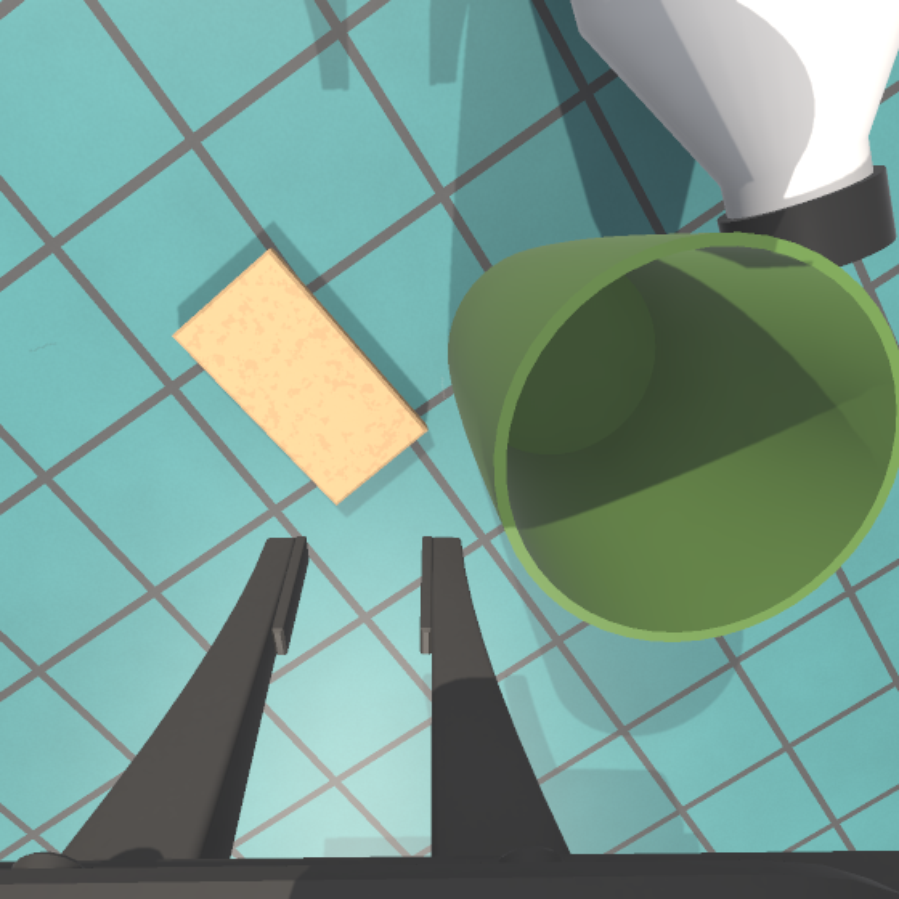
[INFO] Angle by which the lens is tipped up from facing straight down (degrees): 18
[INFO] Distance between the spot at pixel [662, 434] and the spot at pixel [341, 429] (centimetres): 7.5
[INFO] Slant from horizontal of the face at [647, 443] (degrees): 88
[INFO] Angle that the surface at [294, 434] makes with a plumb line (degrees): 90
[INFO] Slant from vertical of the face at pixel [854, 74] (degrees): 63
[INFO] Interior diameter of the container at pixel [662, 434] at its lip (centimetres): 5.2
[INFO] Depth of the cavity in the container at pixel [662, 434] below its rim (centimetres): 7.8
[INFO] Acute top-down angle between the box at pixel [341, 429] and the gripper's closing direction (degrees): 50
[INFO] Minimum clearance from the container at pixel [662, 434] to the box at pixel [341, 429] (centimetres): 1.0
